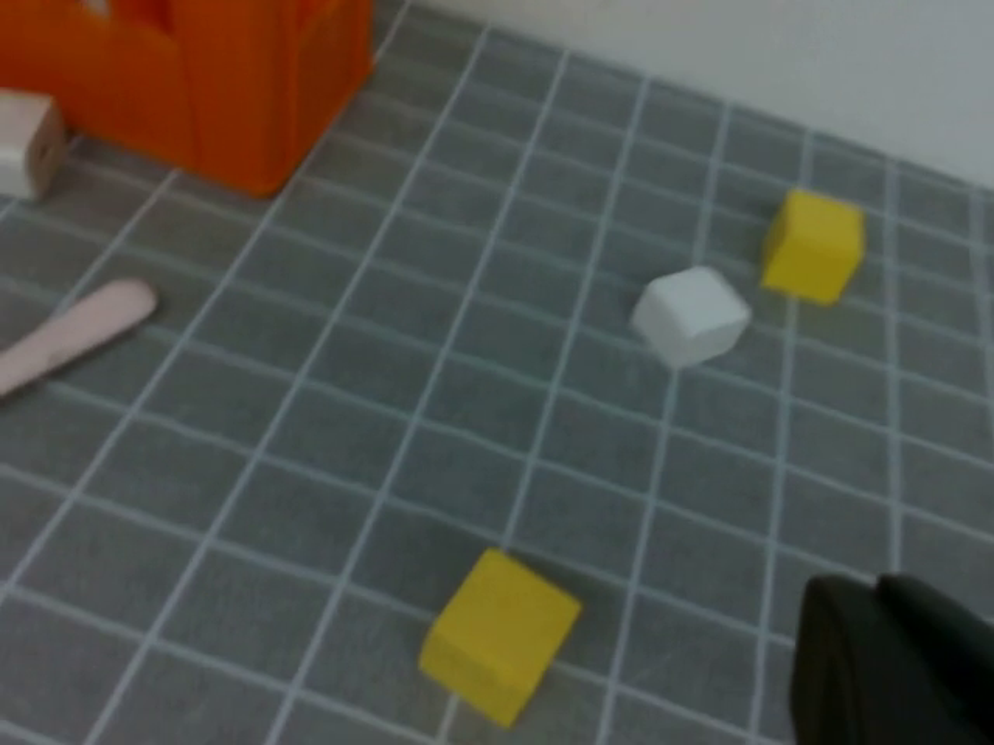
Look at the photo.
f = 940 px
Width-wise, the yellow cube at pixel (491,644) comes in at 3.4 cm.
